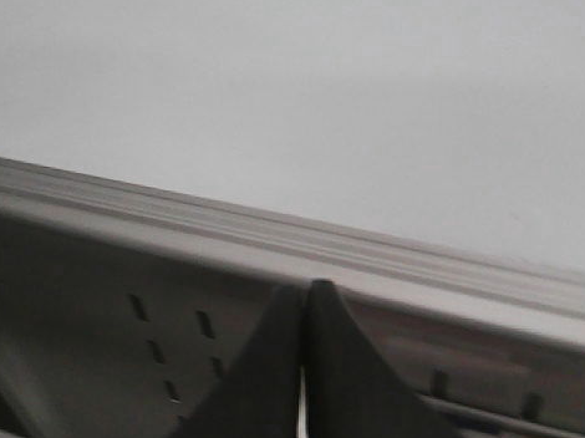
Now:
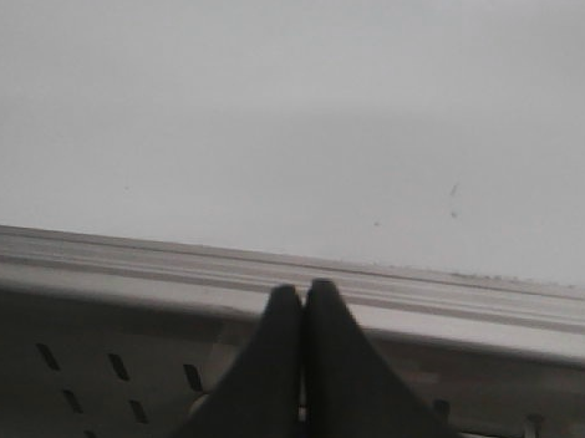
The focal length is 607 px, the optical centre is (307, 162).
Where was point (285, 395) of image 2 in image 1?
on the gripper
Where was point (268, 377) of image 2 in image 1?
on the gripper
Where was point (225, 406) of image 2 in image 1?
on the gripper
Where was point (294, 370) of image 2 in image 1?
on the gripper
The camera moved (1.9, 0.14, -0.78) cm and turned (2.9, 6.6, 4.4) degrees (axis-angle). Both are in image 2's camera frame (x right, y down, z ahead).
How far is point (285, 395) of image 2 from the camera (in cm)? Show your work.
In image 1: it moves with the camera, so can't triangulate
Estimated depth ≈ 7.7 cm
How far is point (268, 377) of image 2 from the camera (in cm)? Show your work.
In image 1: it moves with the camera, so can't triangulate
Estimated depth ≈ 8.1 cm
